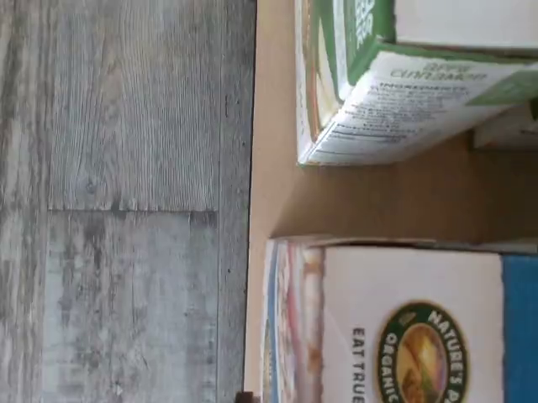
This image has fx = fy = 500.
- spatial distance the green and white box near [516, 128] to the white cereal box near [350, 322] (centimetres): 20.0
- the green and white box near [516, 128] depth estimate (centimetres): 26.6
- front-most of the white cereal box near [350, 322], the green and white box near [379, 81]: white cereal box
